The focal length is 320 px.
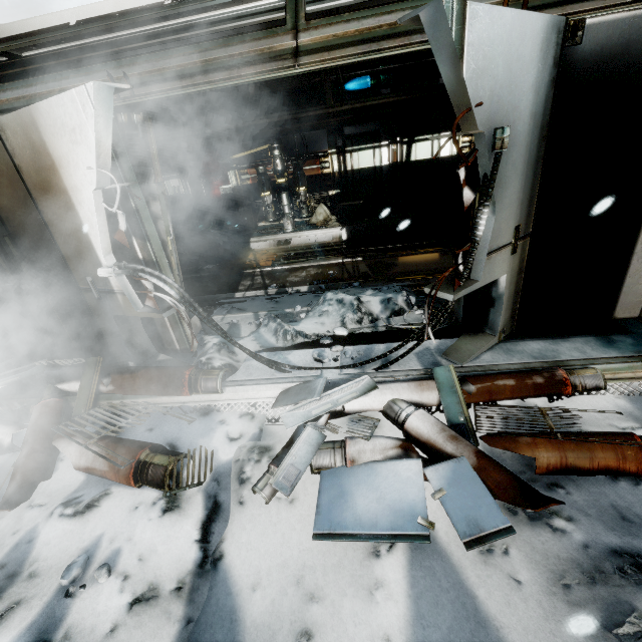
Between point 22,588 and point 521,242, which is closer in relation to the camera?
point 22,588

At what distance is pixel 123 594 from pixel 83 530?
646 mm

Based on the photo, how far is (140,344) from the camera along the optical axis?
391 centimetres

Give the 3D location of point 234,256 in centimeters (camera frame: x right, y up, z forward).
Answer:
(-267, 199, 988)

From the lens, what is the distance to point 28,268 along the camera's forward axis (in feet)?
12.9

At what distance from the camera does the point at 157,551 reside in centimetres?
228

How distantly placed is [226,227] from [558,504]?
1220cm

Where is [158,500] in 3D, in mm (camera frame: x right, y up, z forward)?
(-1277, -1411, 2529)

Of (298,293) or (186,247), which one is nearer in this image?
(298,293)

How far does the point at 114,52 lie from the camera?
4.32 meters

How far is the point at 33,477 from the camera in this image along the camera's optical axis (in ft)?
9.32

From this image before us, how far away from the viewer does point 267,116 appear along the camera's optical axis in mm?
8867

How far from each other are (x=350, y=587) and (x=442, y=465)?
991 mm

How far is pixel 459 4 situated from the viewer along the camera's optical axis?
177 cm

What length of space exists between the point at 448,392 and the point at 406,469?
35.2 inches

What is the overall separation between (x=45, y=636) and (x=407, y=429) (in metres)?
2.63

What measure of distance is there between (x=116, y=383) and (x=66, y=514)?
1.41m

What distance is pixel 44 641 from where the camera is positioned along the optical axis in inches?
71.4

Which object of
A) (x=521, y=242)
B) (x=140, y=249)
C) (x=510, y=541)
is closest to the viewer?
(x=510, y=541)

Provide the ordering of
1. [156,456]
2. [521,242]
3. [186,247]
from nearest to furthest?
[156,456]
[521,242]
[186,247]

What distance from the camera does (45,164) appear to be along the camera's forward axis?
9.18 feet

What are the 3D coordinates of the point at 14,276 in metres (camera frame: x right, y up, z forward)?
(-3.60, 0.52, 3.77)

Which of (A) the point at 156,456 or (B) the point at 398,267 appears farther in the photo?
(B) the point at 398,267
